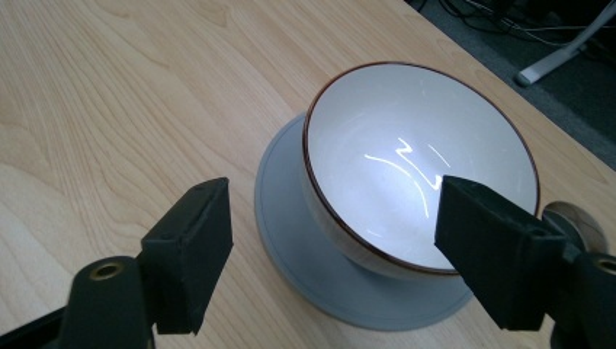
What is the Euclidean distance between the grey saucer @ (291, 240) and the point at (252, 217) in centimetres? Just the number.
2.8
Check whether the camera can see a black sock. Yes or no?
no
